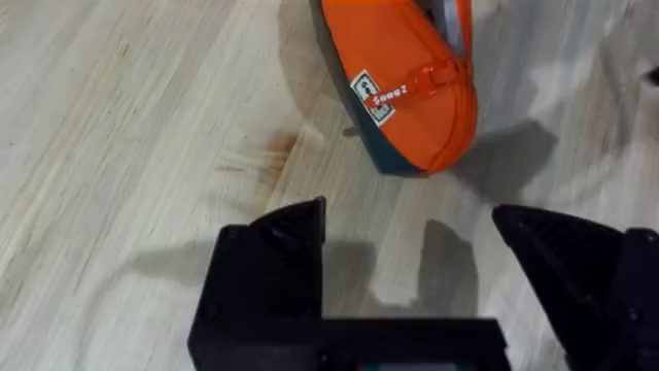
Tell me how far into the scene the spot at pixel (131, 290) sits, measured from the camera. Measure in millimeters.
249 mm

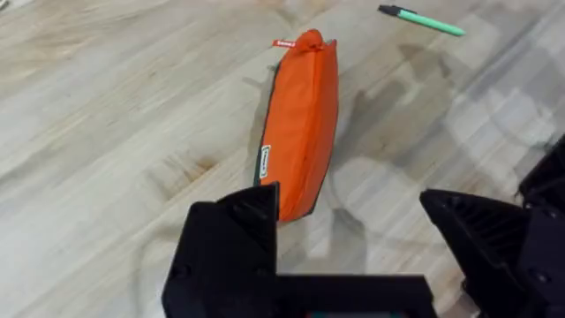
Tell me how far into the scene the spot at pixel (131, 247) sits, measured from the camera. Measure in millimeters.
365 mm

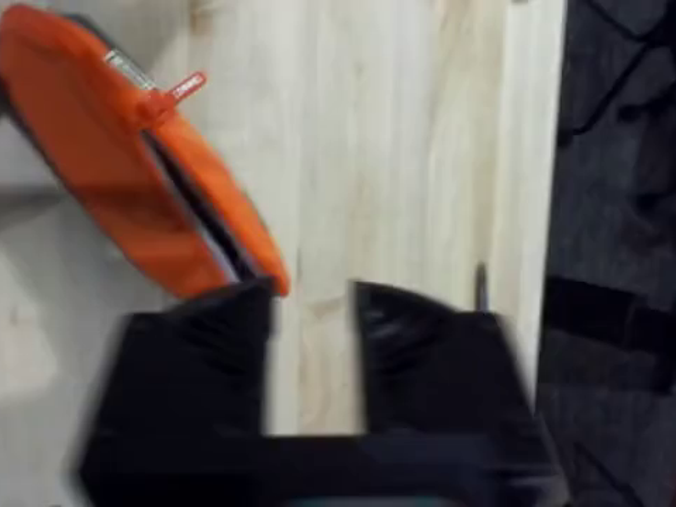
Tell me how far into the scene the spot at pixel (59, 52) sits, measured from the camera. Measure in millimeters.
251 mm

